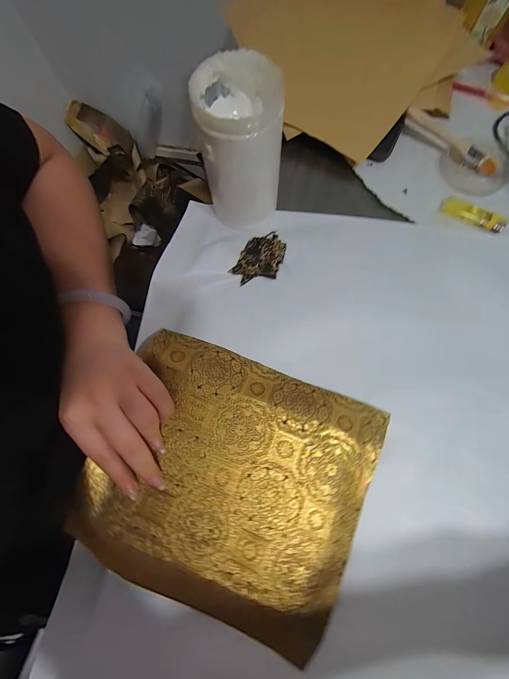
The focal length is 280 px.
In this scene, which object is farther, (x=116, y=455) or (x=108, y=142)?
(x=108, y=142)

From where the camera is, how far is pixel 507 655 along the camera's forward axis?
0.240 meters

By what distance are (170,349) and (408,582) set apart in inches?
12.90

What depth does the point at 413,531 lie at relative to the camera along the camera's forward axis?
0.915 ft

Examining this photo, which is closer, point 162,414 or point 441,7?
point 162,414

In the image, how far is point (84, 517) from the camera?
0.273m

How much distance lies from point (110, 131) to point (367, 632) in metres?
1.098

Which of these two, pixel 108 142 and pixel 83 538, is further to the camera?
pixel 108 142

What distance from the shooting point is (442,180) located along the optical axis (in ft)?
1.186

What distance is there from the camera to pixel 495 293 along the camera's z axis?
31.2 centimetres

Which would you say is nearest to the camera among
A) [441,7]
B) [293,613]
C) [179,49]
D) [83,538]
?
[293,613]

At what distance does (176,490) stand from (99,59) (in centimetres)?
103.8

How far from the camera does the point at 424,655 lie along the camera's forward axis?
241 millimetres

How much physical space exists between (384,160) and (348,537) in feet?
1.504

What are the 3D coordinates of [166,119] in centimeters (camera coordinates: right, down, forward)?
(-23.6, -59.3, 75.2)

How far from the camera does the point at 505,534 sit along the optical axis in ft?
0.866

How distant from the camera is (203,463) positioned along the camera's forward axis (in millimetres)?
270

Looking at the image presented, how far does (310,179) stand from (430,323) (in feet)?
0.914

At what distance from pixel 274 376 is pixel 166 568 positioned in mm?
204

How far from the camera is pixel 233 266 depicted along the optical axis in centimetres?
34.2

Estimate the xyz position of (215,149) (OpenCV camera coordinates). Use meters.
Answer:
(-0.036, -0.176, 0.259)

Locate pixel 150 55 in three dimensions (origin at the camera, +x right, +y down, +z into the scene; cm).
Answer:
(-23.6, -64.4, 63.4)

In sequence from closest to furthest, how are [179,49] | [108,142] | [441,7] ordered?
[441,7] → [179,49] → [108,142]
